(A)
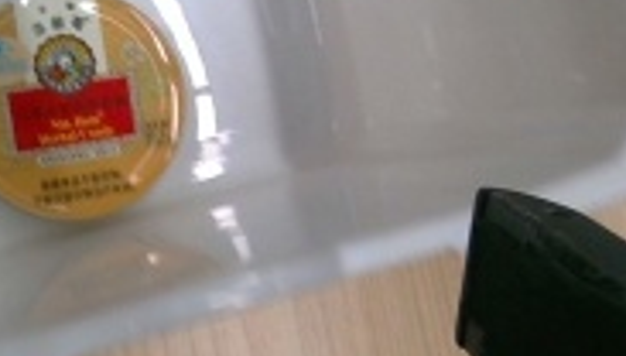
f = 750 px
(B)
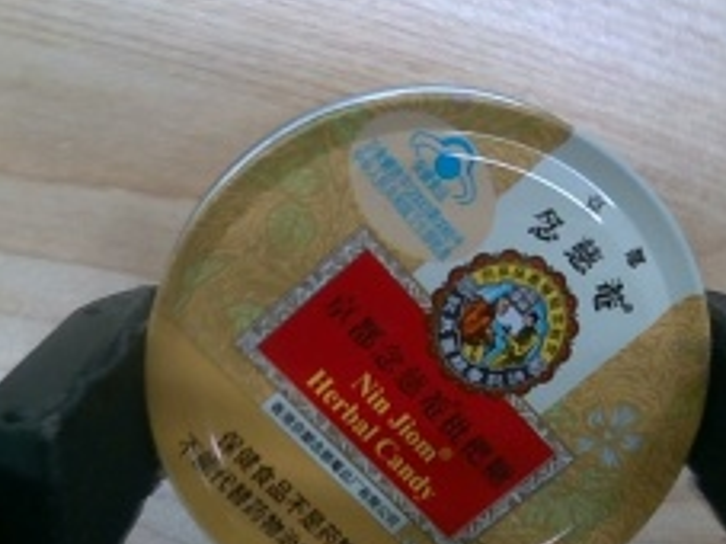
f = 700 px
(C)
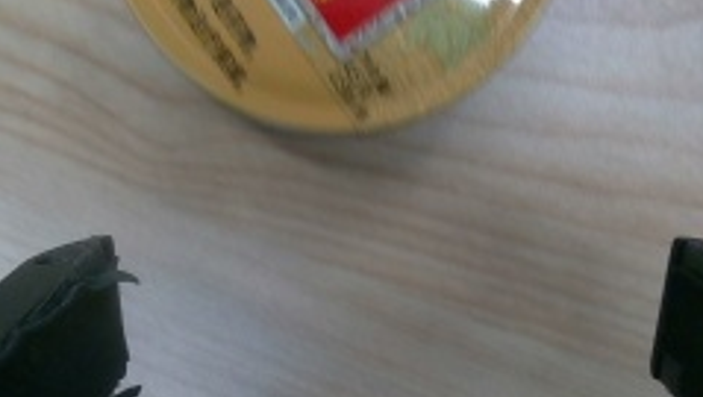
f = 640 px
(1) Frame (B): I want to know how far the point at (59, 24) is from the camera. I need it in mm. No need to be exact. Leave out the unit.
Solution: 95
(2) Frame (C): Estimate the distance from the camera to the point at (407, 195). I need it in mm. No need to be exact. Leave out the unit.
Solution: 124
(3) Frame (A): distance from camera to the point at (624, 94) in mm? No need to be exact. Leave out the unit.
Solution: 311
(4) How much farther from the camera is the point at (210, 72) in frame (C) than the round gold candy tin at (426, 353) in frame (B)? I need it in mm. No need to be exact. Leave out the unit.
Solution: 24
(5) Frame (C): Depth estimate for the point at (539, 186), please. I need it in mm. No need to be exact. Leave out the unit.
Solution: 125
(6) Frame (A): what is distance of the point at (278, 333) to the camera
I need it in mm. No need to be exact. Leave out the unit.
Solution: 264
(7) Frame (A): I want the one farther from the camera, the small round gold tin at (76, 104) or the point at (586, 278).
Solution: small round gold tin at (76, 104)
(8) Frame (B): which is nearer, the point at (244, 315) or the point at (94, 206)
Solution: point at (244, 315)
